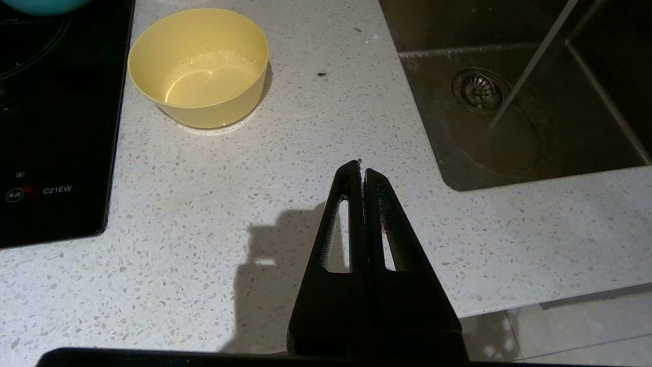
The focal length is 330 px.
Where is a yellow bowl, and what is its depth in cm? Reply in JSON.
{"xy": [200, 51], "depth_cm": 35.0}
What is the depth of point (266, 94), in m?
0.334
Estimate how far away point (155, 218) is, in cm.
26.7
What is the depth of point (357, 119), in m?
0.326
